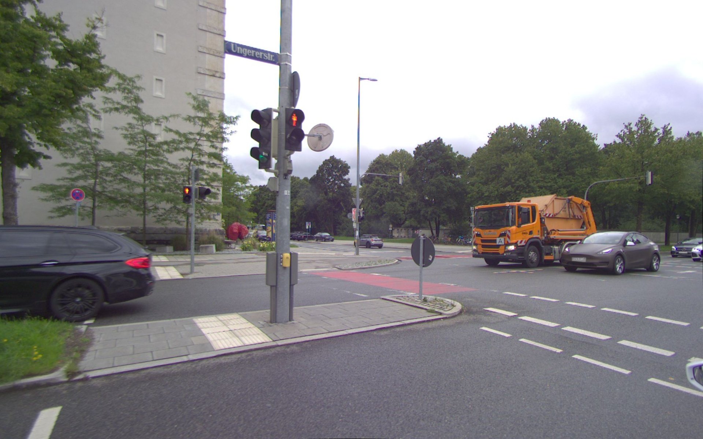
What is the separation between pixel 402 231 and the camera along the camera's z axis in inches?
2483

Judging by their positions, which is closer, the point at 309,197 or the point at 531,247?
the point at 531,247

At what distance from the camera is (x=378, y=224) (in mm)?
64675

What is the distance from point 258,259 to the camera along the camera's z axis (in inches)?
674

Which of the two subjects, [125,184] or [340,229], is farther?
[340,229]

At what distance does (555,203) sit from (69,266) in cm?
1903

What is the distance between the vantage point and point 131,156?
61.2 ft

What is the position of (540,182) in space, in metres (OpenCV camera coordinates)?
(20.53, -4.26, 39.77)

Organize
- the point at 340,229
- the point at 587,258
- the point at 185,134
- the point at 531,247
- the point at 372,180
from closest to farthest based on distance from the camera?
the point at 587,258 < the point at 531,247 < the point at 185,134 < the point at 372,180 < the point at 340,229

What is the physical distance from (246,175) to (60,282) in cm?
3174

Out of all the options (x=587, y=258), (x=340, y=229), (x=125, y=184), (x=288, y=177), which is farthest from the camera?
(x=340, y=229)

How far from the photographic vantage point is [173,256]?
6403 millimetres

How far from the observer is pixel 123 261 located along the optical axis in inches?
237

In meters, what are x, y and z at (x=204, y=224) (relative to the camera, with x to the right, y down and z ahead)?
(-10.27, 0.14, 24.72)

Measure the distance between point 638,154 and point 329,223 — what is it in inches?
2189

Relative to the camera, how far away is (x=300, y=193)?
7735 centimetres

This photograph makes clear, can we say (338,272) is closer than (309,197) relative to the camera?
Yes

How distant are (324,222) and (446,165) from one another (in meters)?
37.0

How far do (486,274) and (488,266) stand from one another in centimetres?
352

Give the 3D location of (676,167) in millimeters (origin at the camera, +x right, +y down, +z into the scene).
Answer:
(29573, -4849, 33086)

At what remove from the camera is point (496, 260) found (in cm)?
1821

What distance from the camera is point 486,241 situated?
17184mm

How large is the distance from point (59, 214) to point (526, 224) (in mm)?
21966
